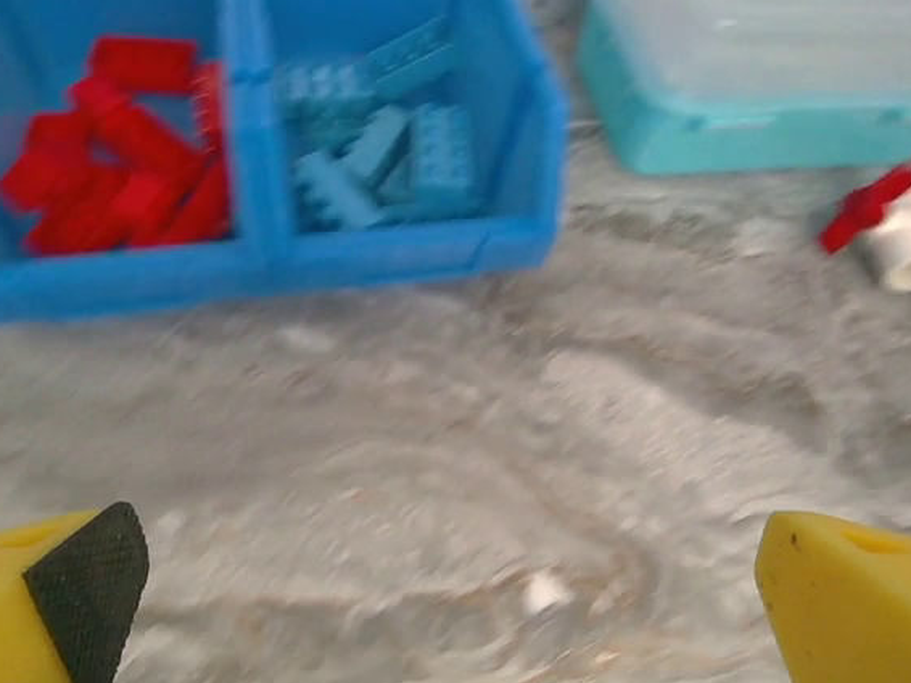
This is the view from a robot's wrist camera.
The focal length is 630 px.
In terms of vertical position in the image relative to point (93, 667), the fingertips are further up.
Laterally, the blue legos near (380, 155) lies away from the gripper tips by 0.04 m to the left.
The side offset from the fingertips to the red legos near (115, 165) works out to 0.20 m to the left.
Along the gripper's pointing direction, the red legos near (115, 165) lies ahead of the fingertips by 0.31 m.
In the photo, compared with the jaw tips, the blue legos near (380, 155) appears higher.
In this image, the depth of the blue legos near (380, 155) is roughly 0.39 m.
